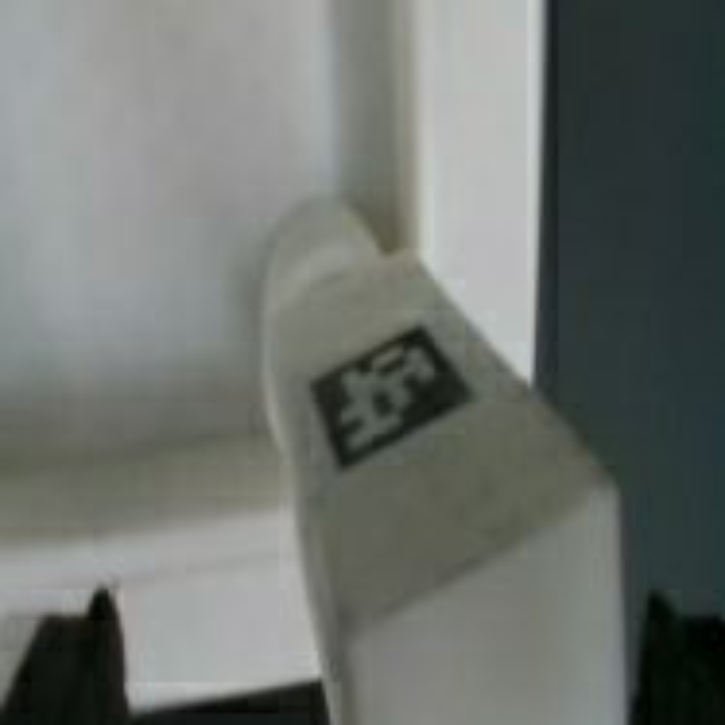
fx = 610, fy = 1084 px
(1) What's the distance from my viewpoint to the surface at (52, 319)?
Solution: Roughly 15.1cm
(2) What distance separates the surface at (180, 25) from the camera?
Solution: Roughly 14.3cm
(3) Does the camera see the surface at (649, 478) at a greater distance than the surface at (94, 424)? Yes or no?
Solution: Yes
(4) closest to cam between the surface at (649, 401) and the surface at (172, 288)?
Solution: The surface at (172, 288)
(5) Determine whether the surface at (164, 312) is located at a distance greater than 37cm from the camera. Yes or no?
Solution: No
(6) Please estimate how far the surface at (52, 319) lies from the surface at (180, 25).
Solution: Roughly 5.2cm
